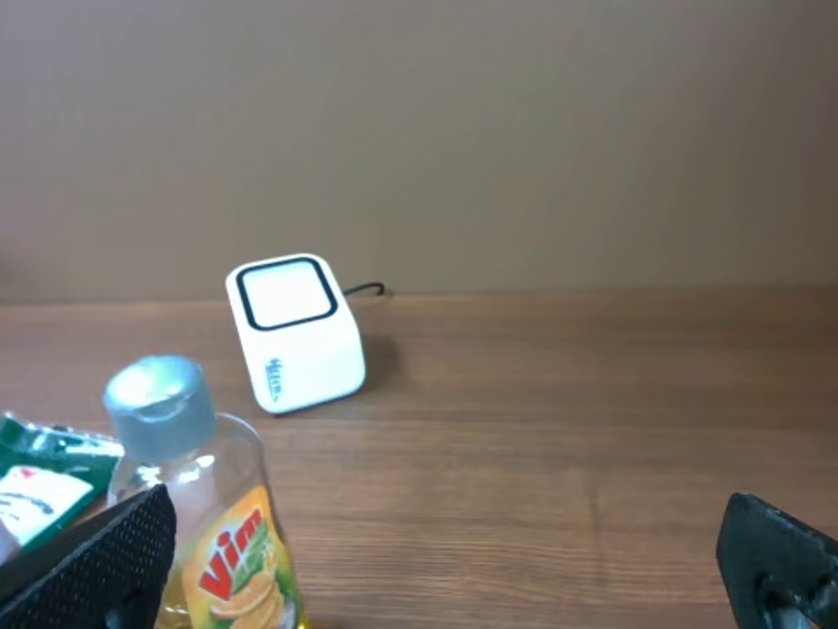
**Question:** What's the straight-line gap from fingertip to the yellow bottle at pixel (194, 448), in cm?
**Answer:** My estimate: 12.9cm.

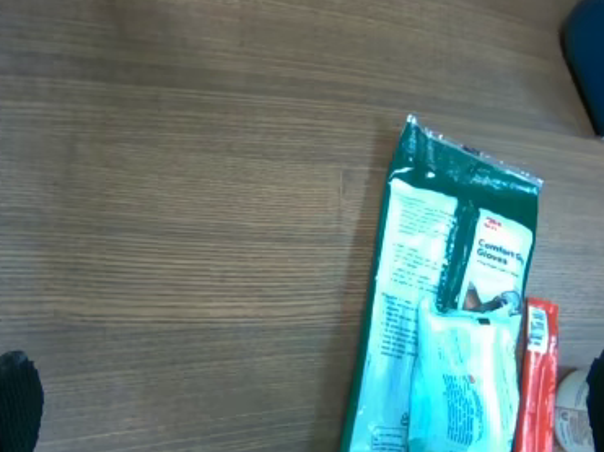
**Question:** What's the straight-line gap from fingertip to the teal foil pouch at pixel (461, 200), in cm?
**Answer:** My estimate: 29.7cm.

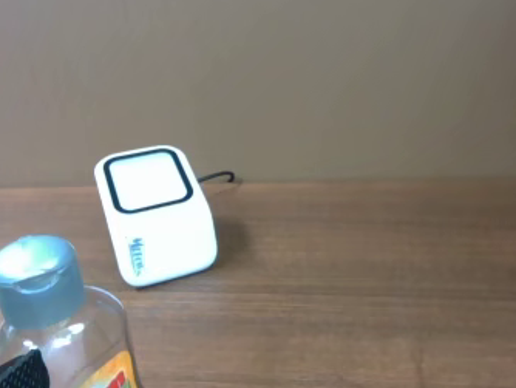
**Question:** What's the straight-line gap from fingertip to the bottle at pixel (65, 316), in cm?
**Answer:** My estimate: 12.8cm.

